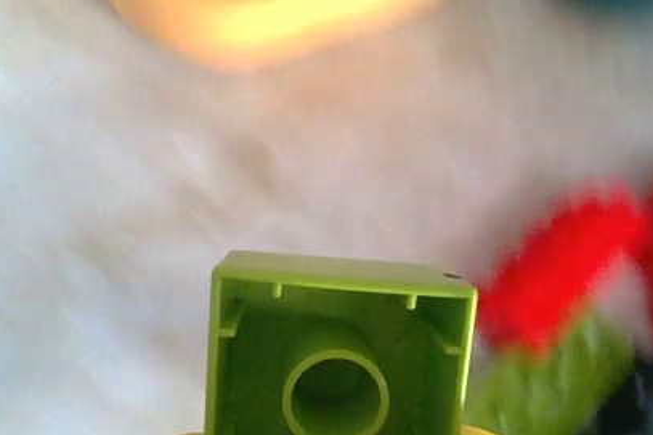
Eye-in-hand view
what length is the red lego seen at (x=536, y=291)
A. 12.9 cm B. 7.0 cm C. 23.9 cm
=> B
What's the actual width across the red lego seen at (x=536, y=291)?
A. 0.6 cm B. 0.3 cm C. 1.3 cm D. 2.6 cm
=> D
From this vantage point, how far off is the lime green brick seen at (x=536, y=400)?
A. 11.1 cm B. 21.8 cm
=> B
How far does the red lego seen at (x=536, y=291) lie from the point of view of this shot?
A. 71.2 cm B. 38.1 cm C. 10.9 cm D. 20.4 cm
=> D
